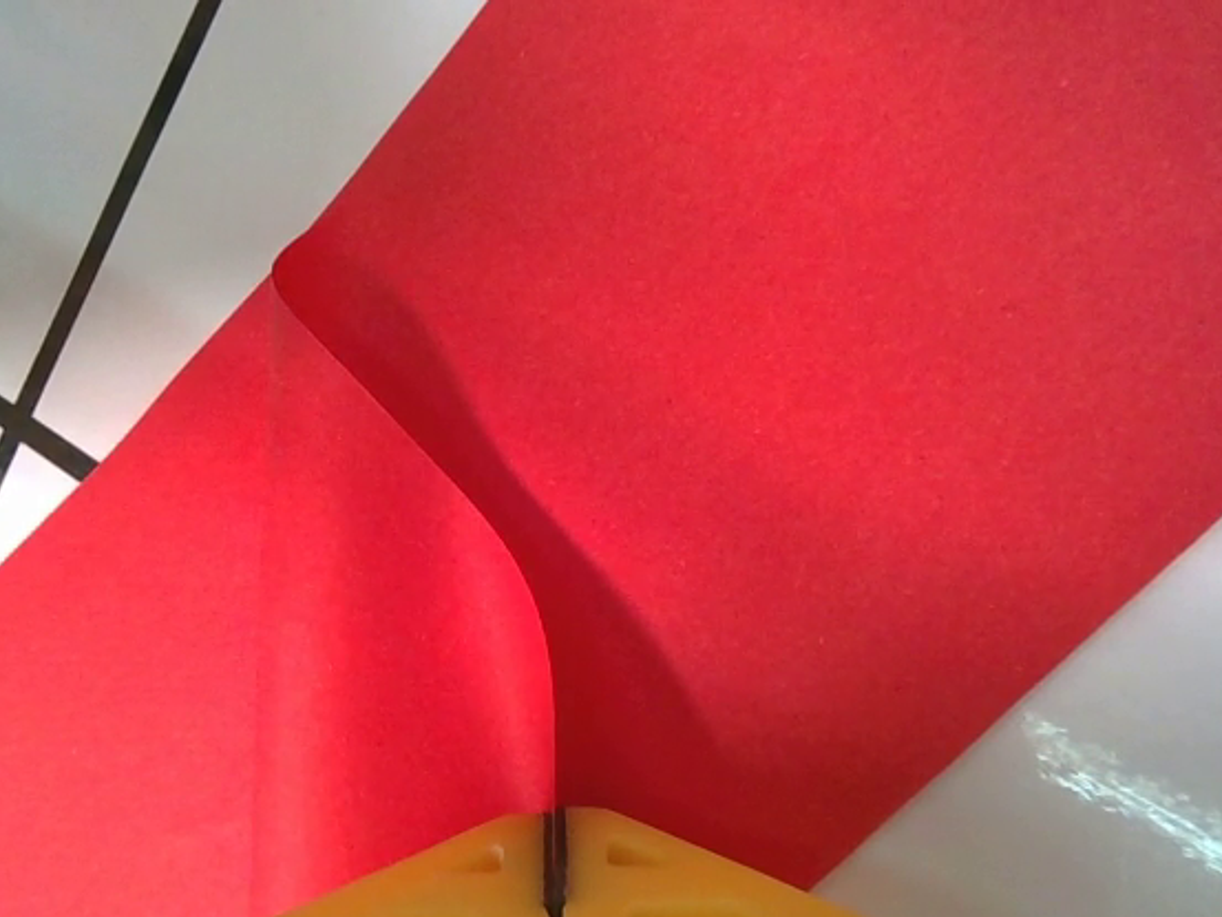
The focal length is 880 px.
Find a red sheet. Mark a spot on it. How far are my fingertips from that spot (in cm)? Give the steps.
Where the fingertips would meet: at (557, 861), depth ≈ 9.3 cm
Red sheet: at (756, 365), depth ≈ 9.2 cm
Ahead = object depth − fingertip depth = 9.2 − 9.3 = -0.1 cm
Right of the fingertips ≈ 2.1 cm
Down from the fingertips ≈ -5.3 cm
Total distance = √(ahead² + right² + down²) = √((-0.1)² + 2.1² + (-5.3)²) = 5.7 cm
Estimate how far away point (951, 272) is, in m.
0.09
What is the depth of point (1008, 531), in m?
0.08
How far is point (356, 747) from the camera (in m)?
0.10
